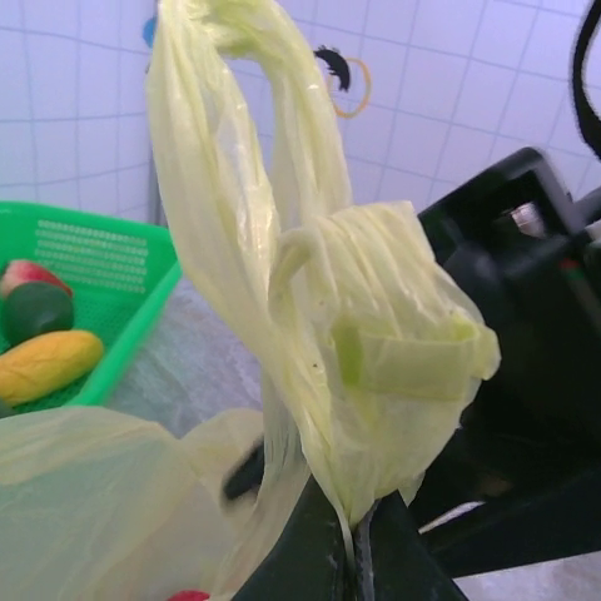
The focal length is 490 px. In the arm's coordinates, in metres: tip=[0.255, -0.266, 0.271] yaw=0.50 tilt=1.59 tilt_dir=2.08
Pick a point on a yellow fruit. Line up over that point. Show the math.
Yellow fruit: at (40, 366)
Going straight down, the gripper lands at: (348, 471)
Error right in the picture ≈ -0.227 m
Error up in the picture ≈ 0.279 m
Picture right, in the arm's axes = (cos(yaw), sin(yaw)) = (cos(0.50), sin(0.50)) = (0.878, 0.479)
Picture up, in the arm's axes = (-sin(yaw), cos(yaw)) = (-0.479, 0.878)
Move = error right × picture right + error up × picture up = -0.227 × (0.878, 0.479) + 0.279 × (-0.479, 0.878) = (-0.333, 0.136) m
Target = tip + move = (0.255, -0.266) + (-0.333, 0.136) = (-0.078, -0.130) m
Length of the move = √((-0.333)² + 0.136²) = 0.360 m
Lined up already (within 0.02 m)? 0.360 ≥ 0.02, so no
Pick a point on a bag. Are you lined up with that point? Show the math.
Bag: at (372, 349)
Going straight down, the gripper lands at: (348, 471)
Error right in the picture ≈ -0.001 m
Error up in the picture ≈ 0.000 m
Picture right, in the arm's axes = (cos(yaw), sin(yaw)) = (cos(0.50), sin(0.50)) = (0.878, 0.479)
Picture up, in the arm's axes = (-sin(yaw), cos(yaw)) = (-0.479, 0.878)
Move = error right × picture right + error up × picture up = -0.001 × (0.878, 0.479) + 0.000 × (-0.479, 0.878) = (-0.001, 0.000) m
Target = tip + move = (0.255, -0.266) + (-0.001, 0.000) = (0.254, -0.266) m
Length of the move = √((-0.001)² + 0.000²) = 0.001 m
Lined up (within 0.02 m)? 0.001 < 0.02, so yes
